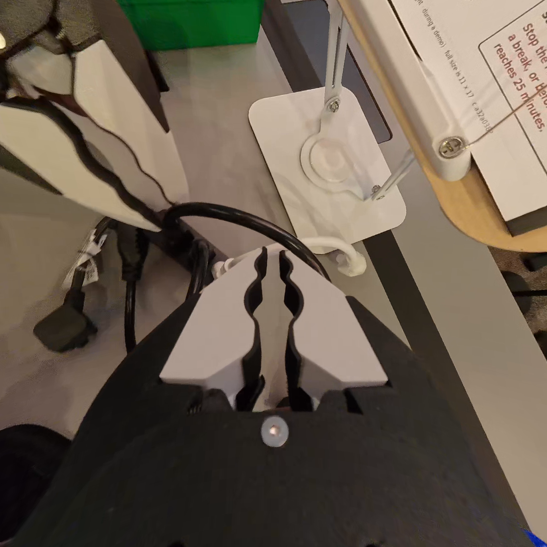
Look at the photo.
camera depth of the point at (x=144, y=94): 4.5 in.
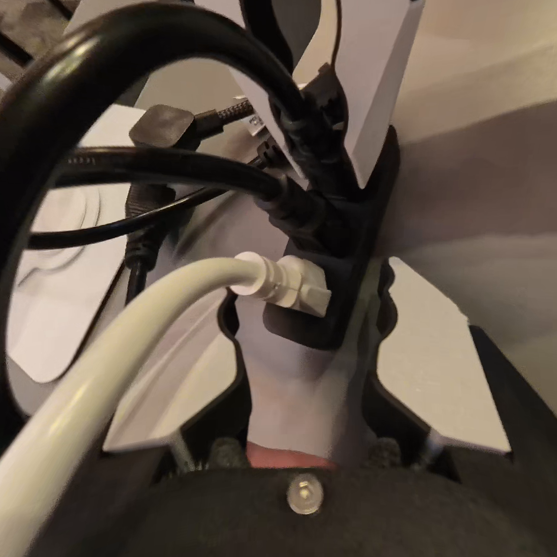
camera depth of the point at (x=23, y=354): 10.0 in.
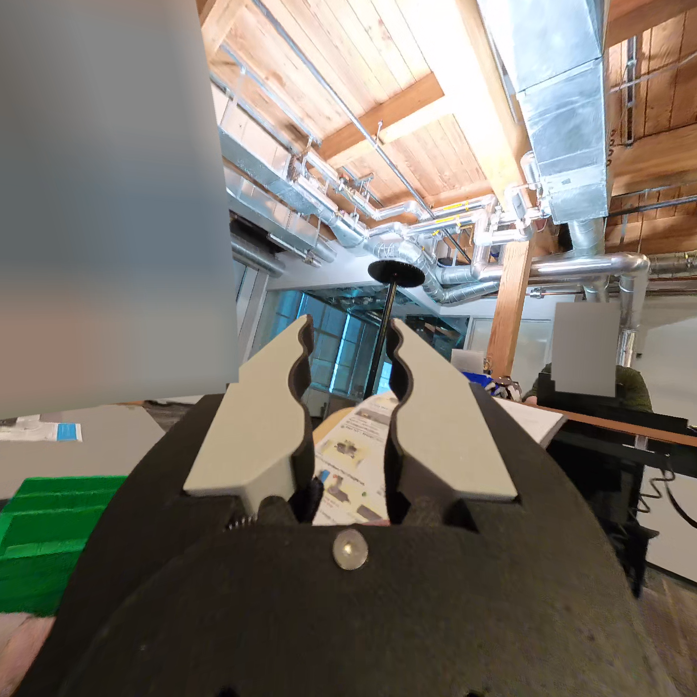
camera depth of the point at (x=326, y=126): 112.4 in.
